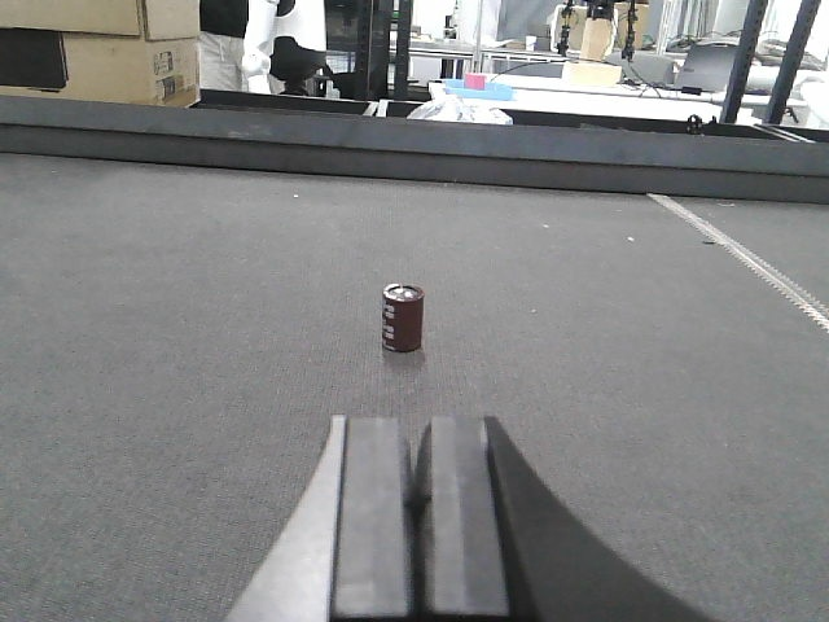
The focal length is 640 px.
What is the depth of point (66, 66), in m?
0.88
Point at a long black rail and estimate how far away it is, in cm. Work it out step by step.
Location: (390, 128)
Endpoints: (412, 178), (416, 121)
Size in pixels = √((416 − 412)² + (178 − 121)²) = 57 px
Actual size ≈ 7.7 cm
Depth = focal length × actual size / size in pixels = 640 × 7.7 / 57 = 86.5 cm
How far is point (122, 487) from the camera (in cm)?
31.9
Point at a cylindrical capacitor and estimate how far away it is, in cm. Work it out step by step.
Location: (403, 319)
Endpoints: (403, 285), (403, 351)
Size in pixels = 351 − 285 = 66 px
Actual size ≈ 4.7 cm
Depth = focal length × actual size / size in pixels = 640 × 4.7 / 66 = 45.6 cm
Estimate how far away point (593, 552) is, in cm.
7.8
